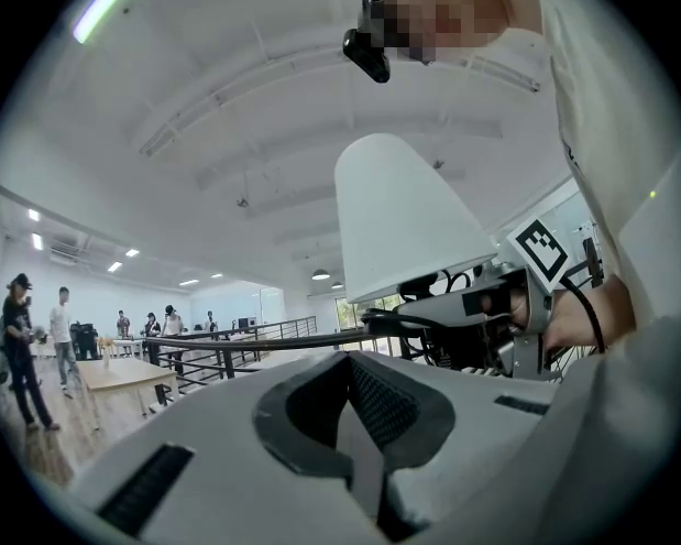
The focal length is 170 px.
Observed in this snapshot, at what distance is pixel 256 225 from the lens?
4157 mm

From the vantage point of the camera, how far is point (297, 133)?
2074mm

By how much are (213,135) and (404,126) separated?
2.962 m

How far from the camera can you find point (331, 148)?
8.037 ft

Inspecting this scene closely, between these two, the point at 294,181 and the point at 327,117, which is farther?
the point at 294,181

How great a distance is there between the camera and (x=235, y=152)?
6.787 ft

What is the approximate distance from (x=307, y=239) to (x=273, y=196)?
2009 mm

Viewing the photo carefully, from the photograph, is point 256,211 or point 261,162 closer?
point 261,162

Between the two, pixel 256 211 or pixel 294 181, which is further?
pixel 256 211

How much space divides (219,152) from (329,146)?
182.1 cm

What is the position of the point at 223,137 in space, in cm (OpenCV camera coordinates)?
(-173.6, -200.2, 173.9)

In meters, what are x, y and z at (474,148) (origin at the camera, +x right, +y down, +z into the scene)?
(2.765, -2.567, 2.351)

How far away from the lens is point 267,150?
222.7 cm

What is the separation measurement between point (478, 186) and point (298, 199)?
4893 millimetres

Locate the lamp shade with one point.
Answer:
(414, 216)

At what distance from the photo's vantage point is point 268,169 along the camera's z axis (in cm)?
260.7

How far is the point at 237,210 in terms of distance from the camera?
341.6 cm

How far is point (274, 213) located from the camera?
3.862 meters
